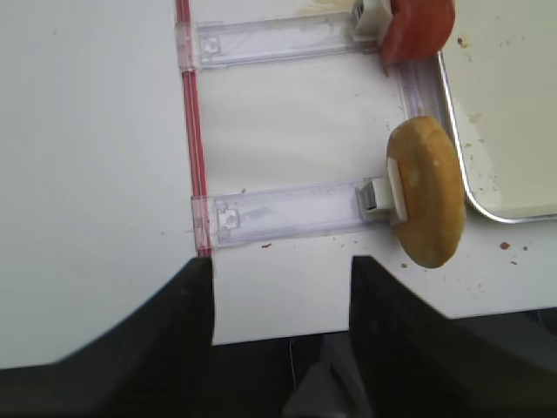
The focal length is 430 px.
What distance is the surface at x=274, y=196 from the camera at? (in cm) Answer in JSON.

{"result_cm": 31.4}

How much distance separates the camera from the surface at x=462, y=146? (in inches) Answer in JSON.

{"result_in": 12.6}

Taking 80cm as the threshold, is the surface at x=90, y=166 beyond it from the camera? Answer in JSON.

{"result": false}

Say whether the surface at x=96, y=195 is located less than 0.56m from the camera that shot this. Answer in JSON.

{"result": true}

